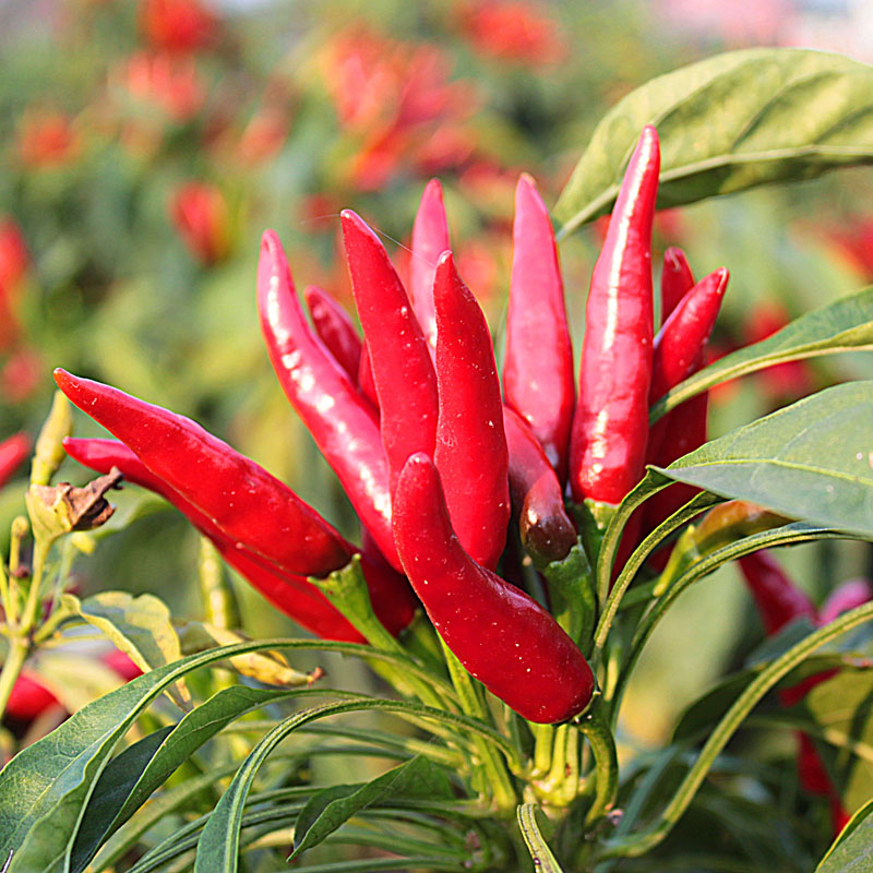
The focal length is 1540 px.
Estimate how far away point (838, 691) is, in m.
0.282
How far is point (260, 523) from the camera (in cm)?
23.7
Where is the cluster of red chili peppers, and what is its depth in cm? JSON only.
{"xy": [443, 432], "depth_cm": 22.2}
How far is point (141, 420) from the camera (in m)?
0.227
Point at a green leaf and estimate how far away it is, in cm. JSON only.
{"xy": [362, 798], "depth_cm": 22.7}
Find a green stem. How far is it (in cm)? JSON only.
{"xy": [480, 742], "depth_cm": 24.5}
